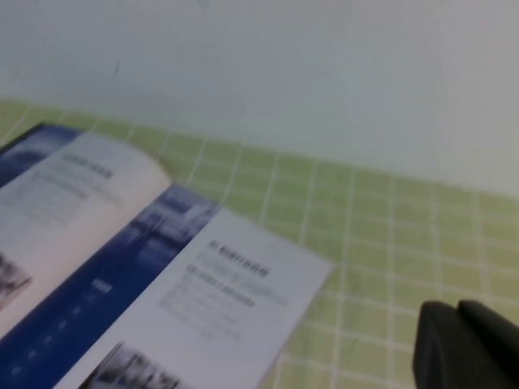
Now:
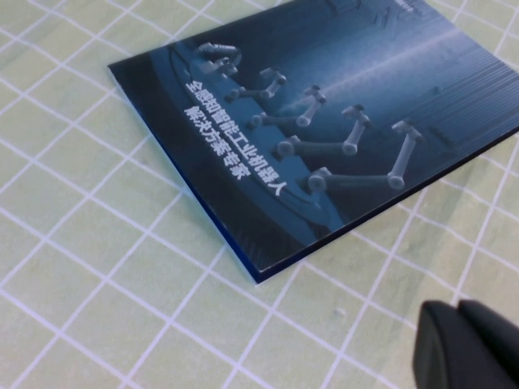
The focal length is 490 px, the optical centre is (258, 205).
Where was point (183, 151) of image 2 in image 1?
out of view
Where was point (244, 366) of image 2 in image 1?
out of view
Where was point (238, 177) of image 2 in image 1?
out of view
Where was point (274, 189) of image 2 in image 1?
out of view
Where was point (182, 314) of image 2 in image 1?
out of view
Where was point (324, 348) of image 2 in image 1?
out of view
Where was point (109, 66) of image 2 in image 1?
out of view
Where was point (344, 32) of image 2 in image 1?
[173, 251]
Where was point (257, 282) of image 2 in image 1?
out of view
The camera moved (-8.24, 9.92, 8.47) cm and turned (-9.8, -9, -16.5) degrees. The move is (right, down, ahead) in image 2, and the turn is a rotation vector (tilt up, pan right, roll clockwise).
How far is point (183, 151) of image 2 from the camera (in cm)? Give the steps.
Same point in image 1: out of view, so can't triangulate
Depth: about 36.3 cm
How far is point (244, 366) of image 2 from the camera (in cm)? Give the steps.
Same point in image 1: out of view, so can't triangulate
Depth: about 30.2 cm
